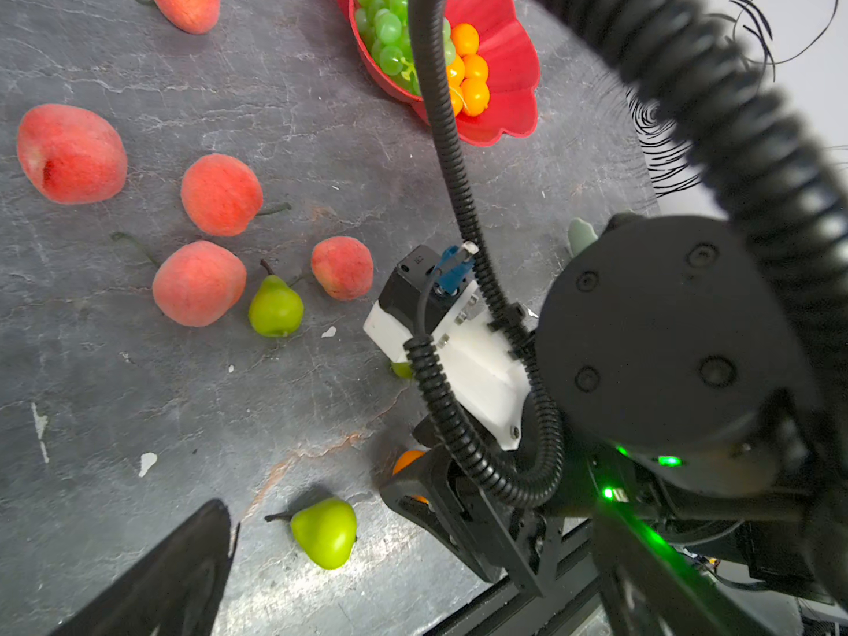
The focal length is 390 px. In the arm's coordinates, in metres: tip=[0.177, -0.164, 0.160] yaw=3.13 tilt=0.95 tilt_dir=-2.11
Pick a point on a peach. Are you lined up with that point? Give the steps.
Peach: at (71, 155)
Going straight down, the gripper lands at: (246, 469)
Offset right in the picture ~ -0.099 m
Offset up in the picture ~ 0.130 m
Picture right, in the arm's axes = (cos(yaw), sin(yaw)) = (cos(3.13), sin(3.13)) = (-1.000, 0.012)
Picture up, in the arm's axes = (-sin(yaw), cos(yaw)) = (-0.012, -1.000)
Move = offset right * picture right + offset up * picture up = -0.099 * (-1.000, 0.012) + 0.130 * (-0.012, -1.000) = (0.097, -0.131) m
Target = tip + move = (0.177, -0.164) + (0.097, -0.131) = (0.274, -0.295) m
Distance to move = sqrt(0.097**2 + (-0.131)**2) = 0.163 m
Lined up (within 0.02 m)? 0.163 >= 0.02, so no
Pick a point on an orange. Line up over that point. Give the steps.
Orange: at (465, 34)
Going straight down, the gripper lands at: (246, 469)
Offset right in the picture ~ 0.160 m
Offset up in the picture ~ 0.376 m
Picture right, in the arm's axes = (cos(yaw), sin(yaw)) = (cos(3.13), sin(3.13)) = (-1.000, 0.012)
Picture up, in the arm's axes = (-sin(yaw), cos(yaw)) = (-0.012, -1.000)
Move = offset right * picture right + offset up * picture up = 0.160 * (-1.000, 0.012) + 0.376 * (-0.012, -1.000) = (-0.165, -0.374) m
Target = tip + move = (0.177, -0.164) + (-0.165, -0.374) = (0.012, -0.538) m
Distance to move = sqrt((-0.165)**2 + (-0.374)**2) = 0.409 m
Lined up before the move (within 0.02 m)? 0.409 >= 0.02, so no
